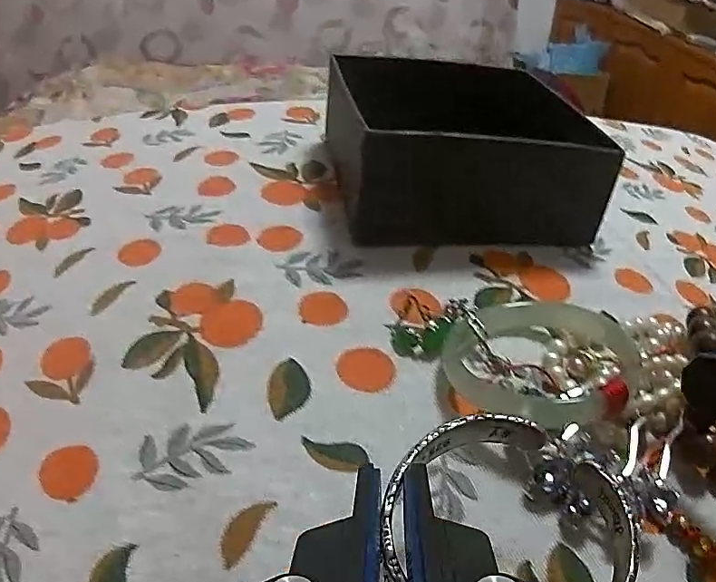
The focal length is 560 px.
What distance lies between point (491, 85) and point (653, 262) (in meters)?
0.152

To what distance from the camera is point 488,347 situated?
0.693 ft

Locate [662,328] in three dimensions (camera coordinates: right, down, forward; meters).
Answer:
(0.131, 0.014, 0.214)

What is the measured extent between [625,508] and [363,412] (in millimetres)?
89

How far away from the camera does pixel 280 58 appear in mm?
2048

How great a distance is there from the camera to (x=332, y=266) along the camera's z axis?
0.244 metres

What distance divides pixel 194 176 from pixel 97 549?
0.218 m

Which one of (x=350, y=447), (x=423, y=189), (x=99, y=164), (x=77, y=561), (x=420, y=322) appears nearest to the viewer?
(x=77, y=561)

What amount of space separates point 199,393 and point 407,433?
0.233ft

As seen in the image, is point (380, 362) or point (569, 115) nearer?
point (380, 362)

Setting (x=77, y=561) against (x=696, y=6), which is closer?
(x=77, y=561)

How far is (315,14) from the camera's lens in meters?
1.963

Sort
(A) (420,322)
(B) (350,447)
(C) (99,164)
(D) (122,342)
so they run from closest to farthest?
(B) (350,447), (D) (122,342), (A) (420,322), (C) (99,164)

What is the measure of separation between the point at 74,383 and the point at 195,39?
2.062m

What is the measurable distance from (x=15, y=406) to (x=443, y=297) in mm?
175

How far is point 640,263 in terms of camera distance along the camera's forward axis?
0.272 metres

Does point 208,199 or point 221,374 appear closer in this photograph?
point 221,374

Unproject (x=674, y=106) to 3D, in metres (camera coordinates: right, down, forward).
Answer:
(1.023, -0.633, 1.553)

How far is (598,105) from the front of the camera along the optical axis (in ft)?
6.104

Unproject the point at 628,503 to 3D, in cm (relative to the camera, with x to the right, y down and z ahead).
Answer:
(7.7, 6.0, 13.7)

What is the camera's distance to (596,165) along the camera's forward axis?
242 millimetres

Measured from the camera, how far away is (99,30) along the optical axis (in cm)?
177.7

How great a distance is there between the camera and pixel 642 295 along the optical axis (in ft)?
0.815
